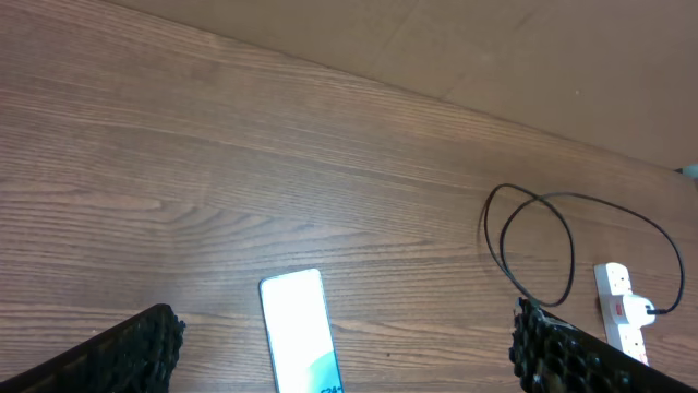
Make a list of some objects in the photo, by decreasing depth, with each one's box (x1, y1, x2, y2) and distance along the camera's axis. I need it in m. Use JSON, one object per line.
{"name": "white power strip", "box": [594, 262, 649, 366], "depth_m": 0.624}
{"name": "white smartphone", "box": [260, 269, 344, 393], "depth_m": 0.416}

